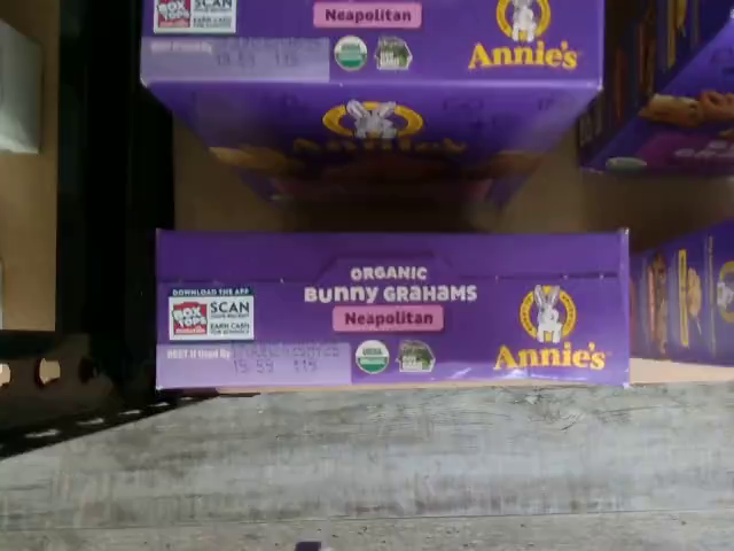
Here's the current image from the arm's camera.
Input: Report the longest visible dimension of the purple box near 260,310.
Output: About 5.3 in.
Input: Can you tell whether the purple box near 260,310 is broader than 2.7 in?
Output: No.
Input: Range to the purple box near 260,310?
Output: About 7.9 in.
